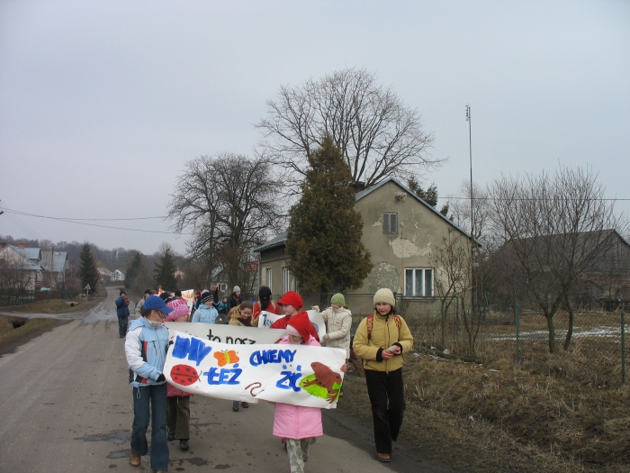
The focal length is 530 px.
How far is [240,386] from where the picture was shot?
20.4ft

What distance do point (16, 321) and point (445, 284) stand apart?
81.2 ft

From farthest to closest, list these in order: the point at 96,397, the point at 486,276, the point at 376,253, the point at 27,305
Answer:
1. the point at 27,305
2. the point at 376,253
3. the point at 486,276
4. the point at 96,397

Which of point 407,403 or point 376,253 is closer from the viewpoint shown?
point 407,403

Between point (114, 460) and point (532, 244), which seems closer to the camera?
point (114, 460)

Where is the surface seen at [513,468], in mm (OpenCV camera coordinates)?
(2245, 2627, 5941)

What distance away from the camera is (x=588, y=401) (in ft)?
23.8

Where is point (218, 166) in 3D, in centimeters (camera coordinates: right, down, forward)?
(-936, -679, 5078)

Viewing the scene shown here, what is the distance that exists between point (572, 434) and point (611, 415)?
1.89 feet

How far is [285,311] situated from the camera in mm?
7086

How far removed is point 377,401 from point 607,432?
2.73 meters

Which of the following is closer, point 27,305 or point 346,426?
point 346,426

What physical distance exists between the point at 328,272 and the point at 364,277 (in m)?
1.86

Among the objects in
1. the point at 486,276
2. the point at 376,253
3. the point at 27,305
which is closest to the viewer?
the point at 486,276

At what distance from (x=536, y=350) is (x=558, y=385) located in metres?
3.58

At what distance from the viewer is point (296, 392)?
5.71 metres

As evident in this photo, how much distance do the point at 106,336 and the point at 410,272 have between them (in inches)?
597

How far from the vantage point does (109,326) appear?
27.0 m

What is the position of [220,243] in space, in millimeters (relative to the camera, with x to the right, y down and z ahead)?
(-8549, 648, 47281)

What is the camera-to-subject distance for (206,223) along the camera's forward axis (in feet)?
161

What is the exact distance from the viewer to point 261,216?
49.9 metres

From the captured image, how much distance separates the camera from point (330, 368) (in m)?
5.87

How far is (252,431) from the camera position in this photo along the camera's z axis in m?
7.42
